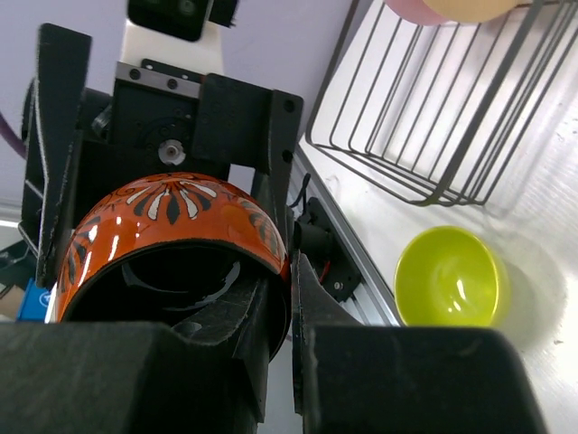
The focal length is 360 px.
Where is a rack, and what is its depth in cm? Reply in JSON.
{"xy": [430, 130], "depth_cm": 44.1}
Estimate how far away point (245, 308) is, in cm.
8.5
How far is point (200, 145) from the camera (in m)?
0.207
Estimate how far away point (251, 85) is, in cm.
21.2
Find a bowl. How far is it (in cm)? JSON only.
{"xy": [452, 282], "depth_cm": 35.8}
